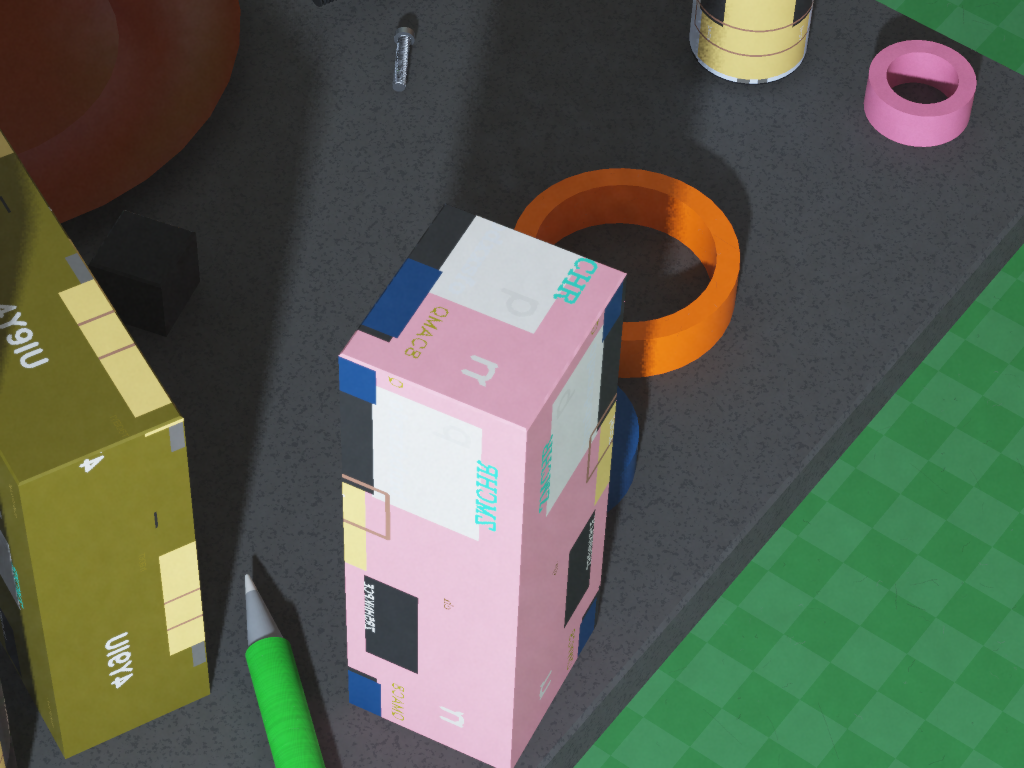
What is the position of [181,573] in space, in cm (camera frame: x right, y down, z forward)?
(-11.7, 6.7, 104.4)

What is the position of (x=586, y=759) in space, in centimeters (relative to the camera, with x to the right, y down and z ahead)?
(5.5, 27.7, 218.1)

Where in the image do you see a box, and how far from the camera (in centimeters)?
(477,481), 96.5 centimeters

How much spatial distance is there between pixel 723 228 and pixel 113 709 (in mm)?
334

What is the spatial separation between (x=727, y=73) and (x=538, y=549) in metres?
0.375

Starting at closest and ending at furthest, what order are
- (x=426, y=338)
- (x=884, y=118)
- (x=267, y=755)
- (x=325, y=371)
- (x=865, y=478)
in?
(x=426, y=338)
(x=267, y=755)
(x=325, y=371)
(x=884, y=118)
(x=865, y=478)

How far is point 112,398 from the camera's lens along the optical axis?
0.984m

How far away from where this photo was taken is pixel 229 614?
113.5cm

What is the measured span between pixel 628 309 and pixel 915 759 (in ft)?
3.384

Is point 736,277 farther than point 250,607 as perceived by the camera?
Yes

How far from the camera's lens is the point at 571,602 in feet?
3.546

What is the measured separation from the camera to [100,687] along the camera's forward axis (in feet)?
3.508

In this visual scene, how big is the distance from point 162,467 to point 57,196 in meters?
0.289

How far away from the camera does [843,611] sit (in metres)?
2.270

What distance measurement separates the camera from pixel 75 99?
1.300 m

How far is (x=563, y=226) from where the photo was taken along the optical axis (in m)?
1.255

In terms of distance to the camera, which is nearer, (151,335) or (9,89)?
(151,335)

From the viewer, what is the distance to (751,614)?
226.6 centimetres
